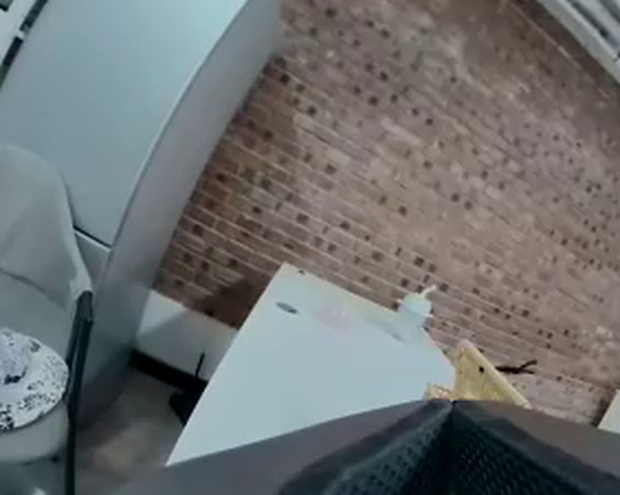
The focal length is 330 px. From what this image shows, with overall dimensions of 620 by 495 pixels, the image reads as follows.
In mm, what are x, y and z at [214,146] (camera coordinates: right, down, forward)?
(-381, -380, 1327)

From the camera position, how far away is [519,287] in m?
1.51

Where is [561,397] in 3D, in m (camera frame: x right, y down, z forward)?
(1.546, 1.039, 1.633)

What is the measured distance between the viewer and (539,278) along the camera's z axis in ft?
4.92

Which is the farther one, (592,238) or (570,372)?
(570,372)

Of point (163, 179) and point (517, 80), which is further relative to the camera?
point (517, 80)

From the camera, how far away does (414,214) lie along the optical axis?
145.2cm

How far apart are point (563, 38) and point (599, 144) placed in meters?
0.67

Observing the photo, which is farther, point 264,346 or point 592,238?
point 592,238

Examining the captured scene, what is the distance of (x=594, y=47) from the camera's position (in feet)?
4.06

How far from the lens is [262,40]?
1073 millimetres

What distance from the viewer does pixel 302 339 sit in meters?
0.74

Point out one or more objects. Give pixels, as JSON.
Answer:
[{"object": "box", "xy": [486, 381]}]

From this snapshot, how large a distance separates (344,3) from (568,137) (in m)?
1.36

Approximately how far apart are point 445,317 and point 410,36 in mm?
1371

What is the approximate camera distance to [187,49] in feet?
2.56

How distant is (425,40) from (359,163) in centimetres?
66.7

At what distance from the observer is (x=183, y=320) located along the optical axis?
1512 mm
